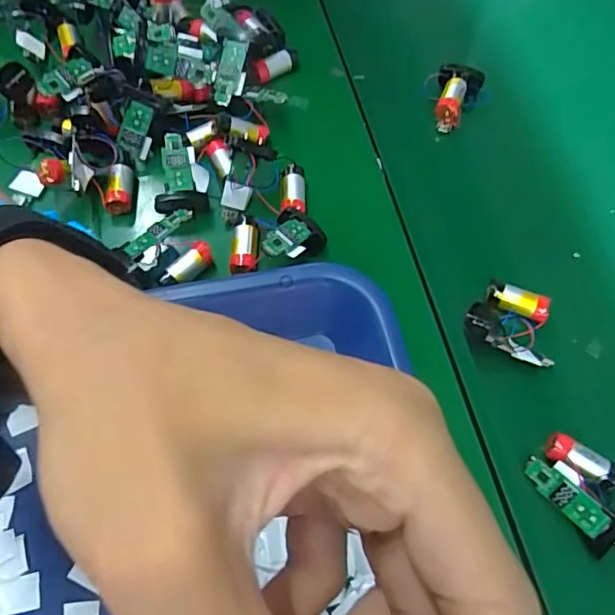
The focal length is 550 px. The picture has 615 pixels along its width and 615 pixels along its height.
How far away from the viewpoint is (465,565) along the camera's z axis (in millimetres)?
103

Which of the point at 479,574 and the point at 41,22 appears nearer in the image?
the point at 479,574

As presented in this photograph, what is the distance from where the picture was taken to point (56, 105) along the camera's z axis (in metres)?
0.372

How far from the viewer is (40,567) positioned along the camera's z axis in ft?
0.837

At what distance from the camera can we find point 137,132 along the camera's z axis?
0.353m

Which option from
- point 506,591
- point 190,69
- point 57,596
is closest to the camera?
point 506,591

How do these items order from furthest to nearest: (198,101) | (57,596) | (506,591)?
(198,101) > (57,596) > (506,591)

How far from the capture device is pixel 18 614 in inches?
9.72

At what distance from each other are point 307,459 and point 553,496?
8.54 inches

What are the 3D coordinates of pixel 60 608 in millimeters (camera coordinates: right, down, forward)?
(-112, 136, 248)

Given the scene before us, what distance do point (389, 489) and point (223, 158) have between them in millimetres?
296

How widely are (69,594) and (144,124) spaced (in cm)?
26.8

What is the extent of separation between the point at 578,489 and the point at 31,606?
0.264 meters

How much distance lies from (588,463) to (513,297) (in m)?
0.098

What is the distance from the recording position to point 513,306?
0.324m

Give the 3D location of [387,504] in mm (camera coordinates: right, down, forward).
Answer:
(16, 39, 108)

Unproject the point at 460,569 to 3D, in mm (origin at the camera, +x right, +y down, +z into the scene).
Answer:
(29, 49, 103)

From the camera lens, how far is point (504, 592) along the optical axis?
0.333ft

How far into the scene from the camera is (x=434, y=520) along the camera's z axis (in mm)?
105

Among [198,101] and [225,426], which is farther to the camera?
[198,101]

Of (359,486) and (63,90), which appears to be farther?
(63,90)

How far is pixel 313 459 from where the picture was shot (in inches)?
4.34
